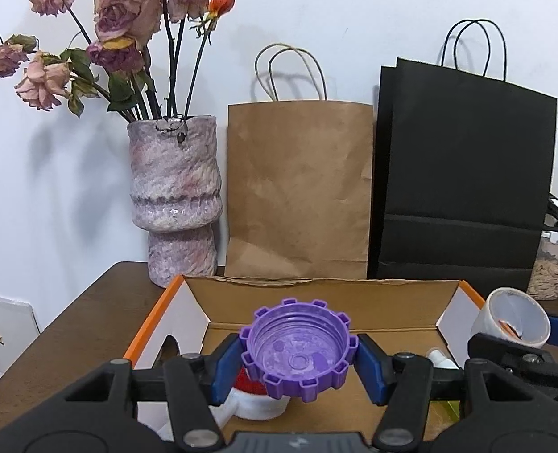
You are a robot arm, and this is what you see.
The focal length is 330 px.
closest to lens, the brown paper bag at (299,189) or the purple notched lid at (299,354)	The purple notched lid.
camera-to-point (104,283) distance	476 mm.
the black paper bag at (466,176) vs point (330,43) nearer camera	The black paper bag at (466,176).
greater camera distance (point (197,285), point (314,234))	Point (314,234).
